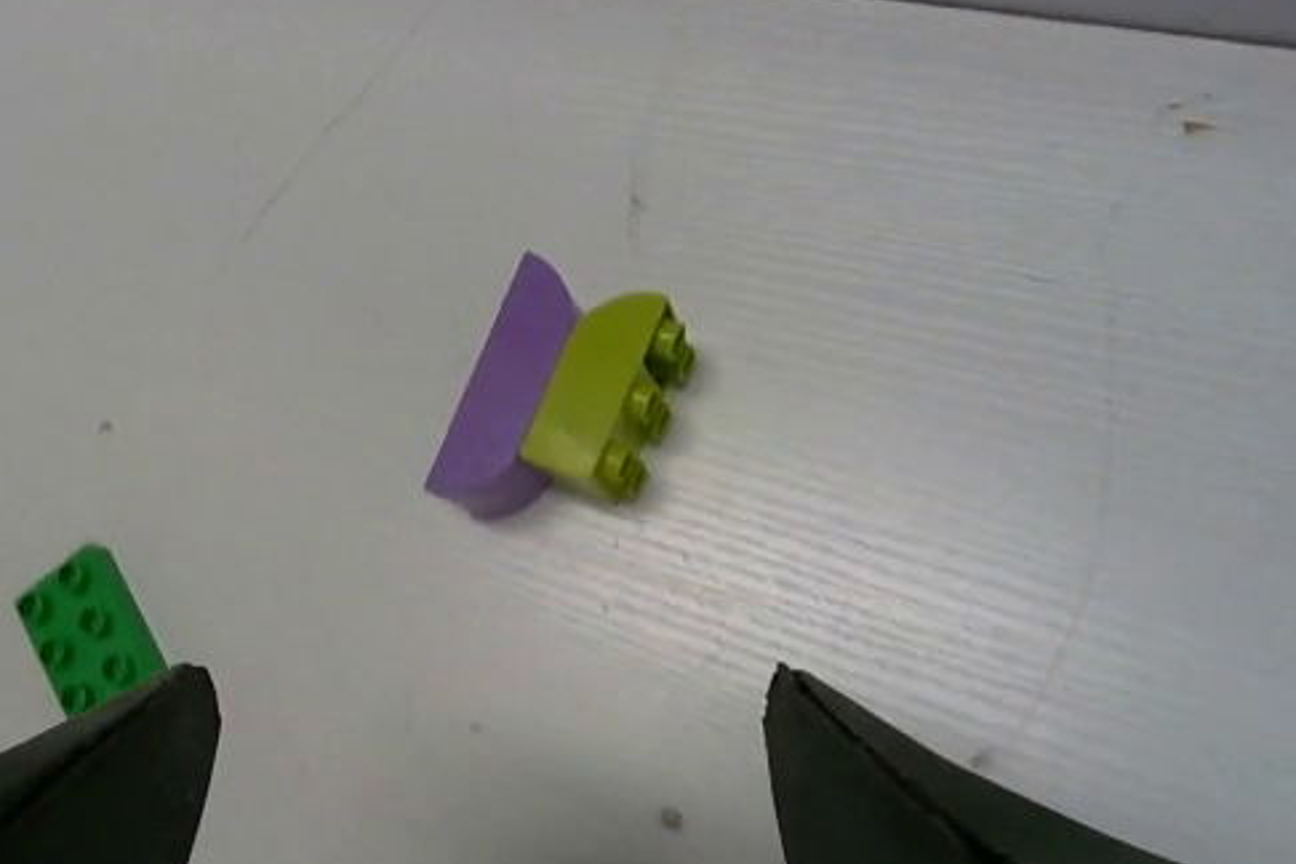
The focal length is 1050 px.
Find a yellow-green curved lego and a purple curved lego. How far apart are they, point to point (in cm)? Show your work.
Yellow-green curved lego: at (601, 414), depth ≈ 24.4 cm
Purple curved lego: at (476, 470), depth ≈ 25.2 cm
Difference in the image plane ≈ 3.2 cm
Depth difference = 25.2 − 24.4 = 0.8 cm
Distance = √(difference in the image plane² + depth difference²) = √(3.2² + 0.8²) = 3.3 cm
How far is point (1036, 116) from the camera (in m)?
0.253
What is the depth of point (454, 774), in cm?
27.5
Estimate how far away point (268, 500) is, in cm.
30.3
